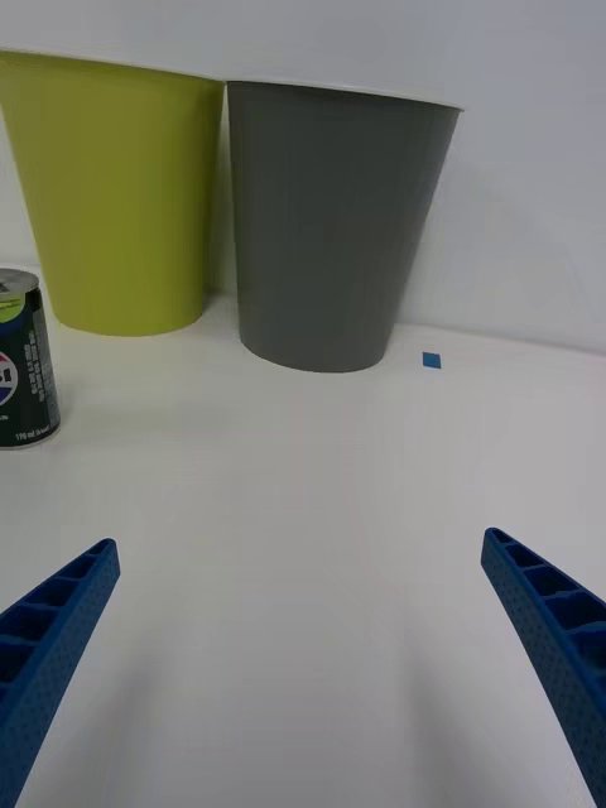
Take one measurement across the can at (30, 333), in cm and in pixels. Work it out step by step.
Real span: about 10.7 cm
Endpoints: (30, 273), (30, 443)
Apparent span = 443 - 273 = 170 px
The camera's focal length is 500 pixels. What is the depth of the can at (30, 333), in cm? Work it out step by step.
Distance from the camera = focal length * real span / apparent span = 500 * 10.7 / 170 = 31.5 cm
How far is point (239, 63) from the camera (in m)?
0.509
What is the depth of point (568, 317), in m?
0.589
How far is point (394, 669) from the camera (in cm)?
21.8
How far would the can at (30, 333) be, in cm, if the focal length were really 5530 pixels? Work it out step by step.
Distance from the camera = focal length * real span / apparent span = 5530 * 10.7 / 170 = 348.1 cm
